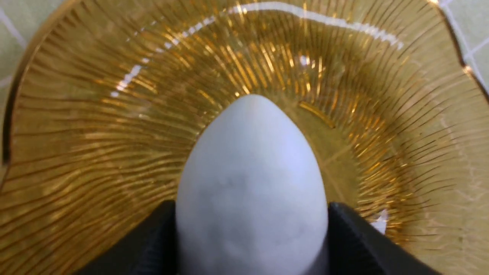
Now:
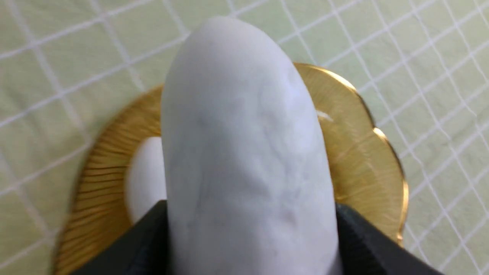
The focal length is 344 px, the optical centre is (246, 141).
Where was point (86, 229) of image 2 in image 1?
[17, 193]
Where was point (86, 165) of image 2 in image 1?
[17, 94]
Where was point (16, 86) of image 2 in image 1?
out of view
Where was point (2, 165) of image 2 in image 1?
out of view
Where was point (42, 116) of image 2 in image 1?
out of view
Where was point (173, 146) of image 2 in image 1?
moved
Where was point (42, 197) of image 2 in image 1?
out of view
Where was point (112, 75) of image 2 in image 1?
out of view
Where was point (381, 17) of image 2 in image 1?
out of view
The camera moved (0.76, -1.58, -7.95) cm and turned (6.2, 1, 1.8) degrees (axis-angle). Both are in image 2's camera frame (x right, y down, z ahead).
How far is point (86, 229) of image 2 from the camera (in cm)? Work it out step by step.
Match in image 1: (17, 193)
Lens distortion: small
Corrected for the turn = (17, 193) rotated by (-6.2, -1, -1.8) degrees = (5, 240)
Parallax in x = 5 - 86 = -81 px
Pixels from centre = 5 - 246 = -241 px
Depth = (focal length * move right - pixels from centre * move ahead) / parallax = (344 * 0.76 - (-241) * (-7.95)) / (-81) = (261.44 - 1915.95) / (-81) = -1654.51 / (-81) = 20.4 cm
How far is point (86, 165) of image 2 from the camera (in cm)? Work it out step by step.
Match in image 1: (17, 94)
Lens distortion: small
Corrected for the turn = (17, 94) rotated by (-6.2, -1, -1.8) degrees = (9, 138)
Parallax in x = 9 - 86 = -77 px
Pixels from centre = 9 - 246 = -237 px
Depth = (focal length * move right - pixels from centre * move ahead) / parallax = (344 * 0.76 - (-237) * (-7.95)) / (-77) = (261.44 - 1884.15) / (-77) = -1622.71 / (-77) = 21.1 cm
